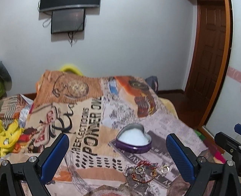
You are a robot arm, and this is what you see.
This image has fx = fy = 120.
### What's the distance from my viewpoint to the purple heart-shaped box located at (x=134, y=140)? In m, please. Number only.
0.316

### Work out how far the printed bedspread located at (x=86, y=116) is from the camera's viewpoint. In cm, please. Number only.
40.6

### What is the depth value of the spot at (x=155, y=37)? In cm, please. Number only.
149.8

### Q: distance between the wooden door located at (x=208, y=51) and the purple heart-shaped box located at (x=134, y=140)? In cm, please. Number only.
202.0

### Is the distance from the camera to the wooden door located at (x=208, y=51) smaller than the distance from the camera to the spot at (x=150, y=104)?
No.

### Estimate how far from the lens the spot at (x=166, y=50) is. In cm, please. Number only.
165.6

